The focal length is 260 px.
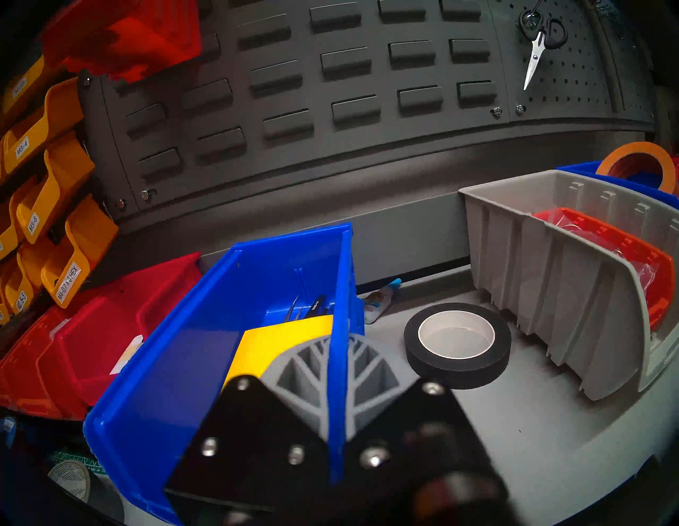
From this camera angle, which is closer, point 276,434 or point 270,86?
point 276,434

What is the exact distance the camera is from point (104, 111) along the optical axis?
0.221 meters

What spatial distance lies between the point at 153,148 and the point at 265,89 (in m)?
0.137

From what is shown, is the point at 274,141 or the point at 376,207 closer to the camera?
the point at 274,141

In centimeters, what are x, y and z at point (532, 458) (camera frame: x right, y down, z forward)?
(14.6, 14.7, 15.4)

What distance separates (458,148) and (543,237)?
166 millimetres

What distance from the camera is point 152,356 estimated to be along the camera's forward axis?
117 mm

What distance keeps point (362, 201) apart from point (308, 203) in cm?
6.6

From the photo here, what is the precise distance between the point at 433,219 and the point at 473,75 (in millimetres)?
177

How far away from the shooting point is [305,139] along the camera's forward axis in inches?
10.49

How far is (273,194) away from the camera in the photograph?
29.5 centimetres

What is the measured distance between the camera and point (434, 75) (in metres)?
0.256

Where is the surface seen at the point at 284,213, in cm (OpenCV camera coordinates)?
(-6.5, -6.1, 30.4)

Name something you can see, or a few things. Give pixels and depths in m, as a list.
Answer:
- blue bin (206,352): 0.155 m

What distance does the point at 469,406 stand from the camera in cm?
21.5

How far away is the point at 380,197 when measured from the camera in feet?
1.020

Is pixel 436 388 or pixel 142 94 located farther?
pixel 142 94

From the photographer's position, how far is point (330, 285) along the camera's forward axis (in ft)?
0.754
